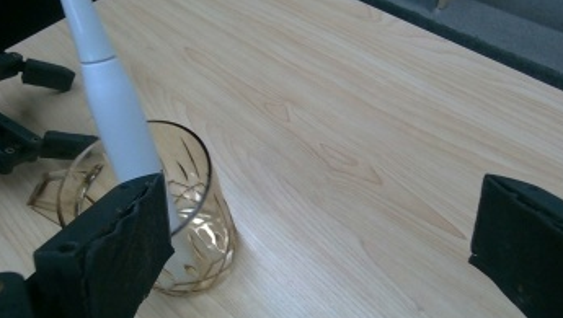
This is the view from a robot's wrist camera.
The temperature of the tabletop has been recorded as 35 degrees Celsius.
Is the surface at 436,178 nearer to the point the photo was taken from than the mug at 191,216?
no
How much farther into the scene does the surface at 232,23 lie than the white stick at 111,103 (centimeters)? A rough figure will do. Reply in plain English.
From the camera, the surface at 232,23 is more distant than the white stick at 111,103 by 24 centimeters.
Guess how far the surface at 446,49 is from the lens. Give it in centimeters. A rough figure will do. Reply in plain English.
The surface at 446,49 sits 36 centimeters from the camera.
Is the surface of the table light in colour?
Yes, it is.
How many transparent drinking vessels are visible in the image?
One vessel.
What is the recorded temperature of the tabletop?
The recorded temperature of the tabletop is 35 degrees Celsius.
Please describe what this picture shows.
An amber-tinted glass mug holding a long, white, toothbrush-like object stands on a light wood-grain table, with dark gripper fingers visible at the edges.
